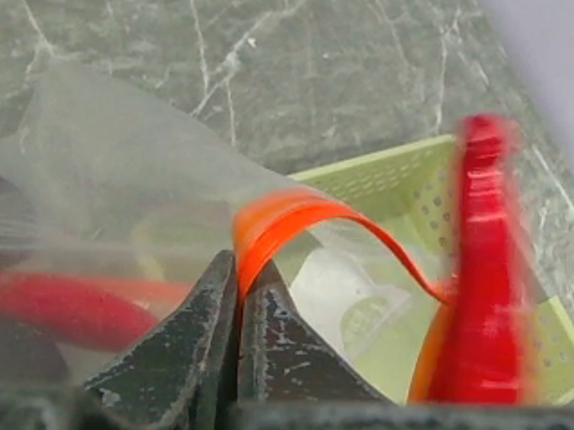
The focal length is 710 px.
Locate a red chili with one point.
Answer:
(53, 303)

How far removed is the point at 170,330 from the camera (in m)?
0.11

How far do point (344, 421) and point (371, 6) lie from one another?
0.72 m

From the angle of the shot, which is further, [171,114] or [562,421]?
[171,114]

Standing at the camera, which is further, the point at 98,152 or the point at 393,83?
the point at 393,83

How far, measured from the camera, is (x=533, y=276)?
0.64 meters

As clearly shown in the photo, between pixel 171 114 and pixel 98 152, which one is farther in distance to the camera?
pixel 171 114

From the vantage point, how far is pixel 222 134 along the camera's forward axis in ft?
1.79

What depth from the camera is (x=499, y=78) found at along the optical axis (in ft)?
2.52

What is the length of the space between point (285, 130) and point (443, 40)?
26.6 cm

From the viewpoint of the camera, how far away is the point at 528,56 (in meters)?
0.83

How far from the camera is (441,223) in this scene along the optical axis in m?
0.57

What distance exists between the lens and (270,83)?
0.59m

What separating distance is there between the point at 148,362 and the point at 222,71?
504 mm

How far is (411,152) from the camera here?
1.692 feet

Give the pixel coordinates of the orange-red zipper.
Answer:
(297, 222)

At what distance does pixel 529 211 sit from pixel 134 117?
1.314ft

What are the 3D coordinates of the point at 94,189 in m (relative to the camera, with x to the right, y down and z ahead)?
(-0.129, -0.017, 0.469)

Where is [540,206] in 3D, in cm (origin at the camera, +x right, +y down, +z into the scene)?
(25.3, -0.9, 70.4)
